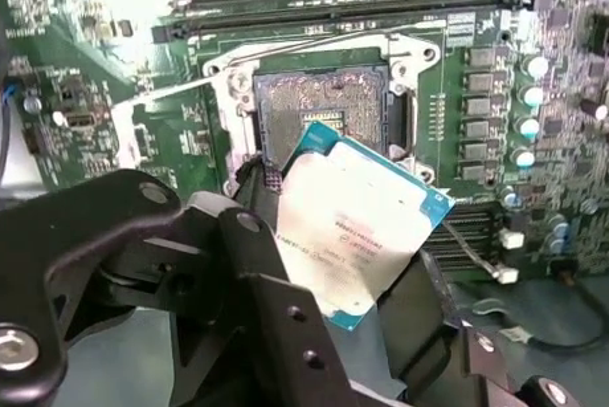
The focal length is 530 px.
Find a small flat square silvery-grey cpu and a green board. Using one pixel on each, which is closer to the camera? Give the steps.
Small flat square silvery-grey cpu: at (356, 233), depth ≈ 15.1 cm
Green board: at (515, 35), depth ≈ 22.1 cm
Depths: 15.1 < 22.1
Answer: small flat square silvery-grey cpu
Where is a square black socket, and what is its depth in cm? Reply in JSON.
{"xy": [323, 102], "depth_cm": 23.6}
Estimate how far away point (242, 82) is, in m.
0.230
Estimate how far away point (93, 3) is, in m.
0.220
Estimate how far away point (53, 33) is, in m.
0.227
